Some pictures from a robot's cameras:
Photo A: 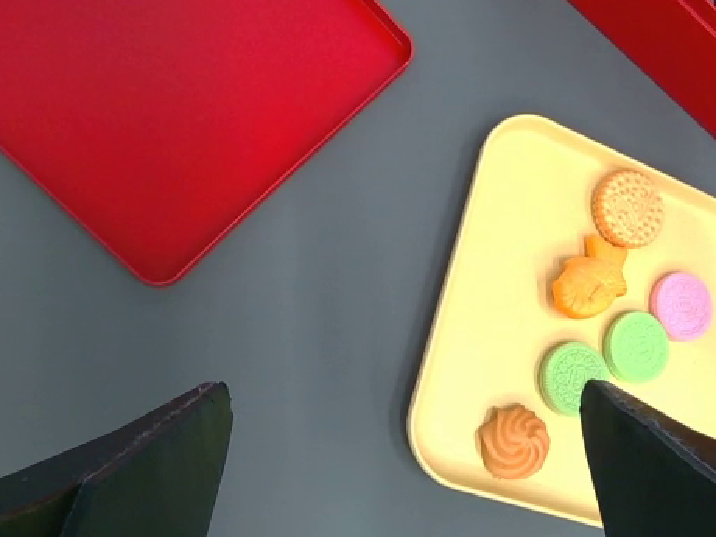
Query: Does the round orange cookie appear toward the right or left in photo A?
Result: right
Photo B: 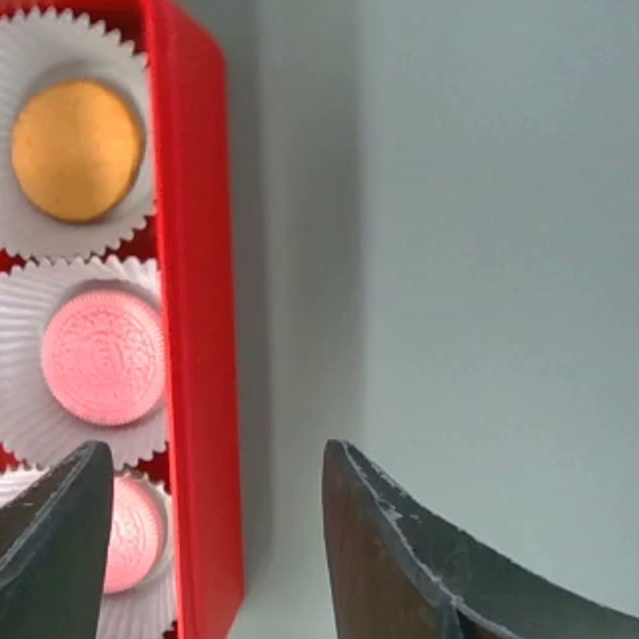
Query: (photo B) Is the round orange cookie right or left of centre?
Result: left
